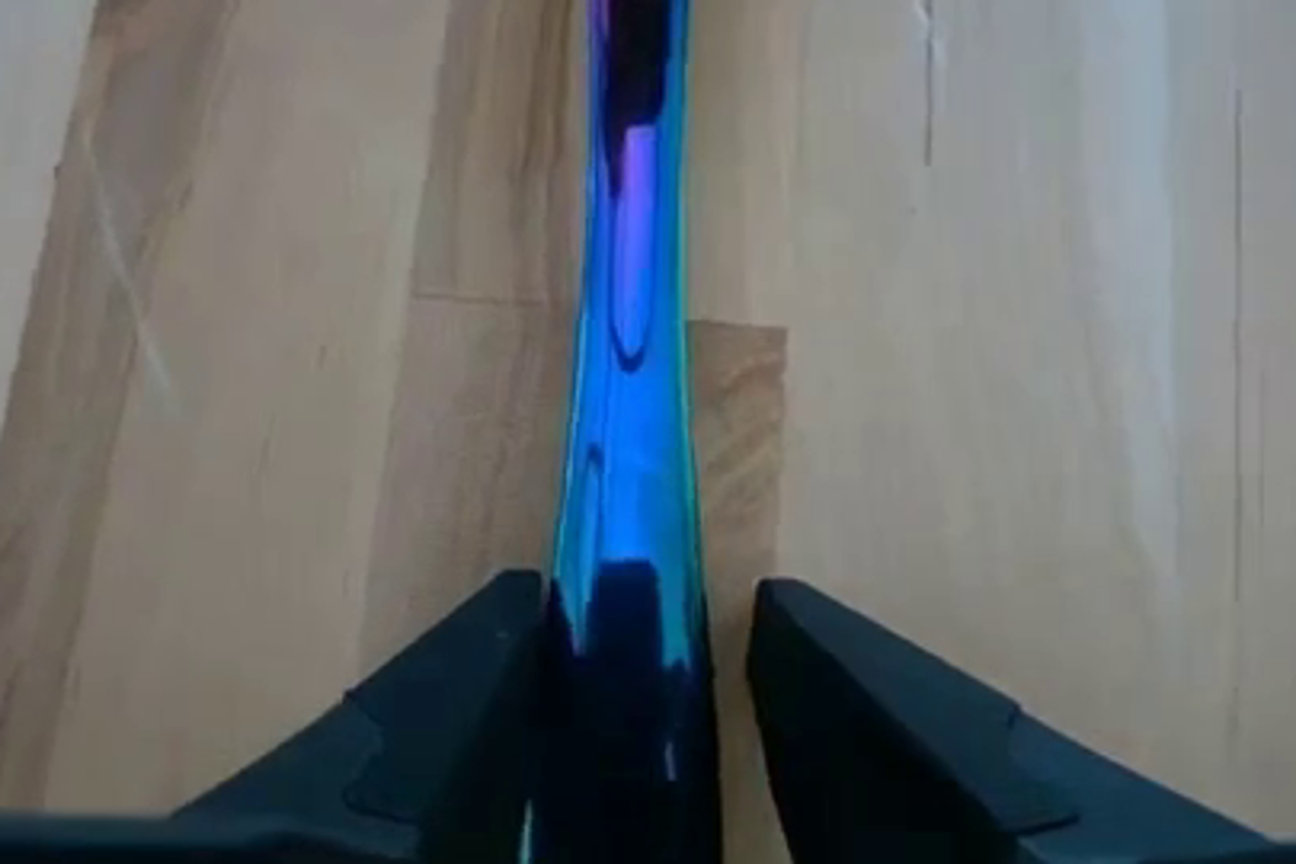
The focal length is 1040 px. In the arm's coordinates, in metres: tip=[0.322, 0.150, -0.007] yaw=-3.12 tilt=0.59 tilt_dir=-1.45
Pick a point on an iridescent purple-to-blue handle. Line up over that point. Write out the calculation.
Iridescent purple-to-blue handle: pixel (622, 830)
Going straight down, the gripper lands at: (652, 626)
Offset right in the image ≈ -0.003 m
Offset up in the image ≈ -0.020 m
Image right, in the arm's axes = (cos(yaw), sin(yaw)) = (cos(-3.12), sin(-3.12)) = (-1.000, -0.022)
Image up, in the arm's axes = (-sin(yaw), cos(yaw)) = (0.022, -1.000)
Move = offset right × image right + offset up × image up = -0.003 × (-1.000, -0.022) + (-0.020) × (0.022, -1.000) = (0.003, 0.020) m
New position = tip + move = (0.322, 0.150) + (0.003, 0.020) = (0.325, 0.170) m
Length of the move = √(0.003² + 0.020²) = 0.02022 m
Lined up to begin with (within 0.02 m)? 0.02022 ≥ 0.02, so no
